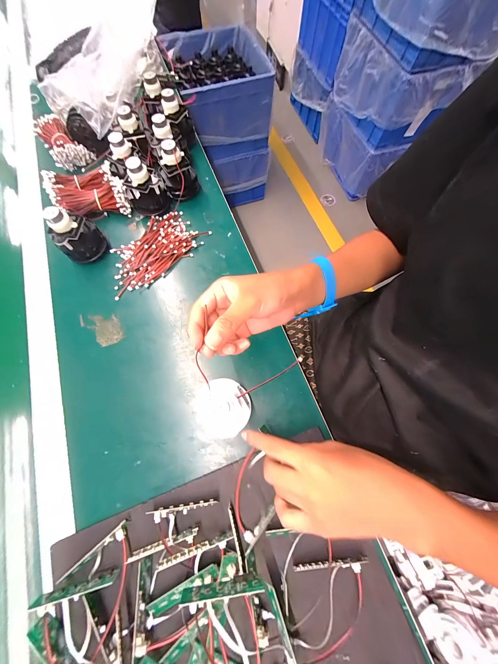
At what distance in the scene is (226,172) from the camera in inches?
45.92

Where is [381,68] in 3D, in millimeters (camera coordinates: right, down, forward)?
(553, -1095, 939)

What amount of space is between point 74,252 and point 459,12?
1.34 meters

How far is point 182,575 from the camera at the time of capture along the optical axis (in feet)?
0.82

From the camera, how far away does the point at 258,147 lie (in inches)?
44.19

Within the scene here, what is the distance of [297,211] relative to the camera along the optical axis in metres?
1.51

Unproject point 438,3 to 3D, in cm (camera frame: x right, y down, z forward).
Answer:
(58.9, -102.1, 70.1)

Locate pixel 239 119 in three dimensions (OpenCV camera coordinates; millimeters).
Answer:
(-40, -926, 981)

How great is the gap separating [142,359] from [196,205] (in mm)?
311

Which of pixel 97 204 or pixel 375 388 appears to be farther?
pixel 97 204

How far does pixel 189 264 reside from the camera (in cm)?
39.9

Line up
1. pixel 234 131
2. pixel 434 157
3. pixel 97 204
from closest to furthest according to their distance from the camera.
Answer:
pixel 434 157 → pixel 97 204 → pixel 234 131

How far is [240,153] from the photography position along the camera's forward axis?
3.659 ft

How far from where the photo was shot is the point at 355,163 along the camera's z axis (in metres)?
1.23

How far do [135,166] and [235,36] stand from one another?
1.23 metres

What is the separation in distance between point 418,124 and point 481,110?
1.30 m

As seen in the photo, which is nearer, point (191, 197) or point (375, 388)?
point (375, 388)

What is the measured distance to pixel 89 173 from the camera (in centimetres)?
42.2

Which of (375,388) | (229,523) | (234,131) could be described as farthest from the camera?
(234,131)

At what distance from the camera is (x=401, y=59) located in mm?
871

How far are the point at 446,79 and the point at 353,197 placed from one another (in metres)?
0.53

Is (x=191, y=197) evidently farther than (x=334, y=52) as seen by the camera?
No

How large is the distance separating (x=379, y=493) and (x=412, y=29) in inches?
55.42
